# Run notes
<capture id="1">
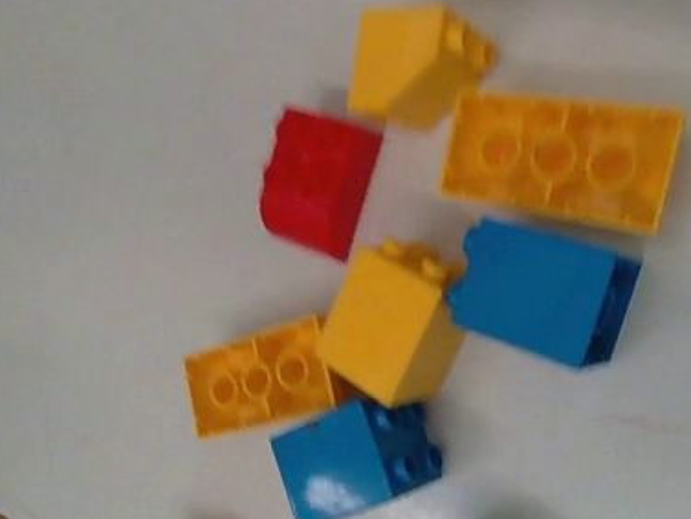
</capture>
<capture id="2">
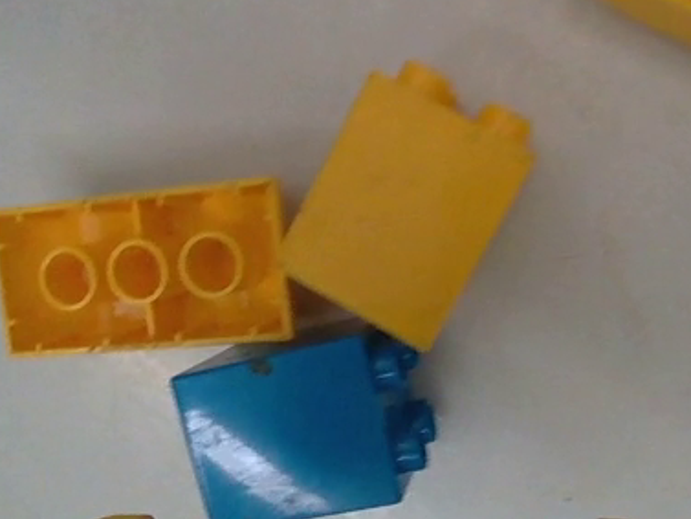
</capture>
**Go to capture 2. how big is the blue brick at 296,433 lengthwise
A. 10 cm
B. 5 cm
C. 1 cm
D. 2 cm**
B

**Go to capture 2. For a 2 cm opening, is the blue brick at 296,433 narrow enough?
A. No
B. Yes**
A

